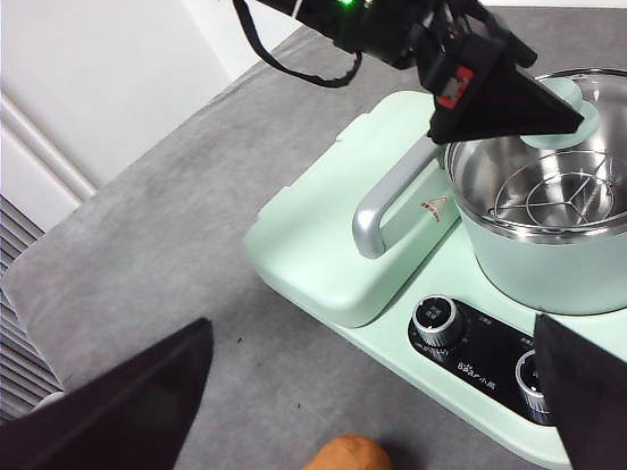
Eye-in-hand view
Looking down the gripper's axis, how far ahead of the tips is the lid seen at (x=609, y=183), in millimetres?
Approx. 248mm.
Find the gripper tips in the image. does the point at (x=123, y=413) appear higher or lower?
Lower.
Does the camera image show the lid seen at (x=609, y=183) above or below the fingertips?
Above.
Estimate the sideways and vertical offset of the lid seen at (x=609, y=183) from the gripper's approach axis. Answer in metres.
0.170m right, then 0.044m down.
